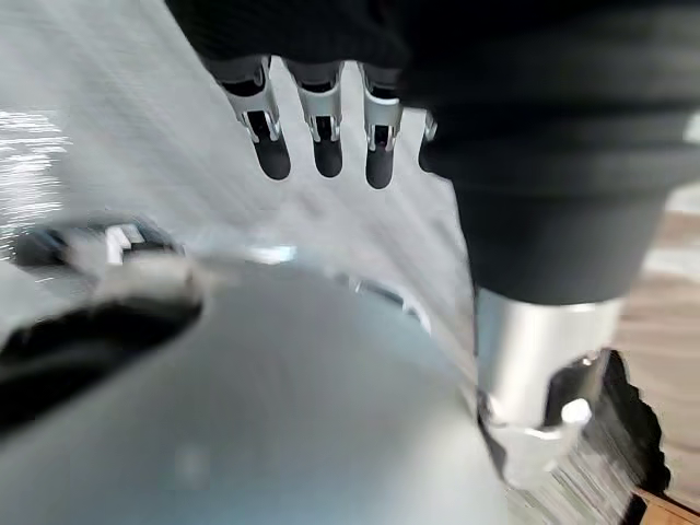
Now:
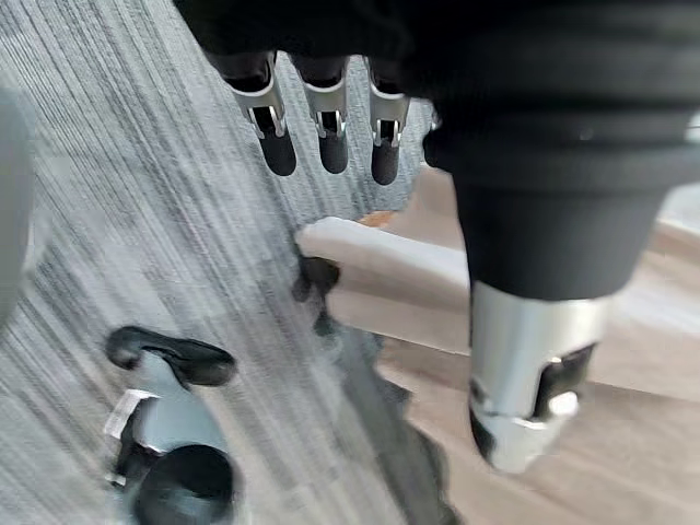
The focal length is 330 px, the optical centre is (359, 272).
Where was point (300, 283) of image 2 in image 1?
hidden
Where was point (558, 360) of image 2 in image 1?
on the gripper
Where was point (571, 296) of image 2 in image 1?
on the gripper
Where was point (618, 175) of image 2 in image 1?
on the gripper
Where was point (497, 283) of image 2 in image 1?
on the gripper
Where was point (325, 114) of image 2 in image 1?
on the gripper
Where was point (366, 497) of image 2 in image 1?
hidden
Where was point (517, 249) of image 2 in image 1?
on the gripper
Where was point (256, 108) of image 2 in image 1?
on the gripper
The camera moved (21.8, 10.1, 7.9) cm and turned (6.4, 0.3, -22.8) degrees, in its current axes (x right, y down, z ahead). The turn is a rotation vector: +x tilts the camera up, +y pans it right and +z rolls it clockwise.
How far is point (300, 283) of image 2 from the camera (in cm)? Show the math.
Same point in image 1: hidden, so can't triangulate
Estimated depth ≈ 67.0 cm
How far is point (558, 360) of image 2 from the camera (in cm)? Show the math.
Same point in image 1: it moves with the camera, so can't triangulate
Estimated depth ≈ 7.2 cm
